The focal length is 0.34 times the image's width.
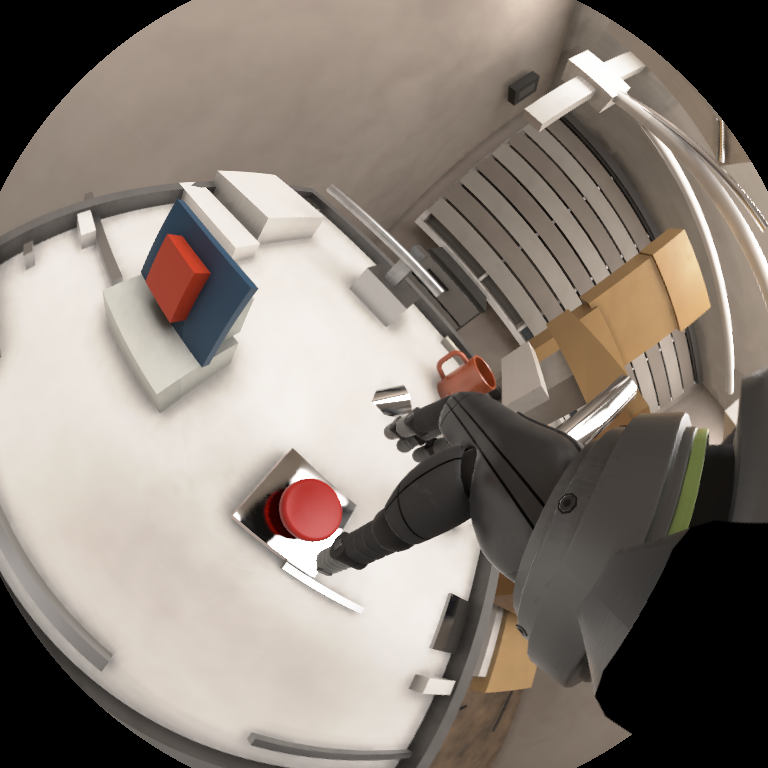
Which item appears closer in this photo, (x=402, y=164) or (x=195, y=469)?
(x=195, y=469)

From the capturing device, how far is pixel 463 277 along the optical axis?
6.920 ft

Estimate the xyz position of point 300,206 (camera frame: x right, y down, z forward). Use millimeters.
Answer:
(-171, -363, 425)

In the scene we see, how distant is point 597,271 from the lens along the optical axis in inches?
71.74

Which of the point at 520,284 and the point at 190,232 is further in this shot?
the point at 520,284

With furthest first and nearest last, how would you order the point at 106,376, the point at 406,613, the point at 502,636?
the point at 502,636 → the point at 406,613 → the point at 106,376

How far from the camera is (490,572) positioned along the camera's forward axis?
1.016ft

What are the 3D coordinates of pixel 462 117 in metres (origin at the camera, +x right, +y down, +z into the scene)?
(0.576, -1.957, 1.110)

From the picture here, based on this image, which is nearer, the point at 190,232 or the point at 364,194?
the point at 190,232

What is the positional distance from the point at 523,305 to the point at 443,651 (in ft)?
9.26

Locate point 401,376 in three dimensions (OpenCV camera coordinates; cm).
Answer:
(3.1, -1.3, 46.0)

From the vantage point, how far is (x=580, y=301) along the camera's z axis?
206.2 cm

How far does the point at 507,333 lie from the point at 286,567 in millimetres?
2995

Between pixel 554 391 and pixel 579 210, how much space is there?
8.172 feet

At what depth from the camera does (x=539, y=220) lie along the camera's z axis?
1.85 meters

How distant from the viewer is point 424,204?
2.28 metres

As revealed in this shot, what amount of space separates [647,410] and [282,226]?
0.69m

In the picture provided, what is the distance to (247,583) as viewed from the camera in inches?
6.15

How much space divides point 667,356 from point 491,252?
2.58 metres

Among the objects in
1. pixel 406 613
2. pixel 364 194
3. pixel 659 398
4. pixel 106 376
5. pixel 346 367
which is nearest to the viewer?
pixel 106 376

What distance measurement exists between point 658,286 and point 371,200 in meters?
1.97

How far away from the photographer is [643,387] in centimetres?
207.2

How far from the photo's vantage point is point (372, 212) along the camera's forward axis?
1891mm
